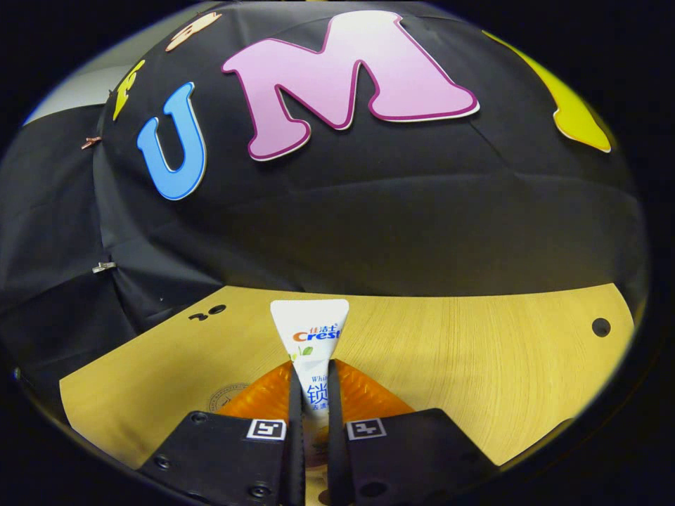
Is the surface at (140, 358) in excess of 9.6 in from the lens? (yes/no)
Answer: yes
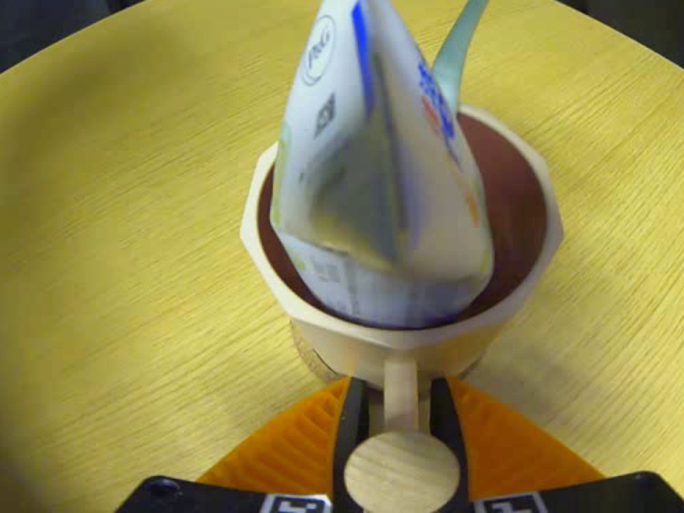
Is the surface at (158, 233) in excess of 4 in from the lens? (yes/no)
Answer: yes
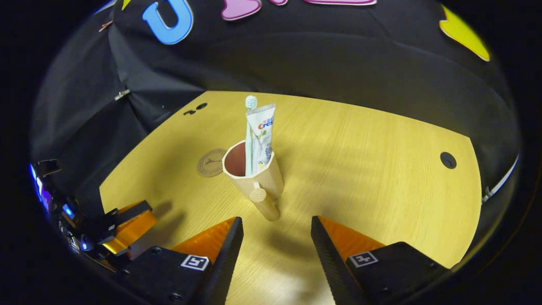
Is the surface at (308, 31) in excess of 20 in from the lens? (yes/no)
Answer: no
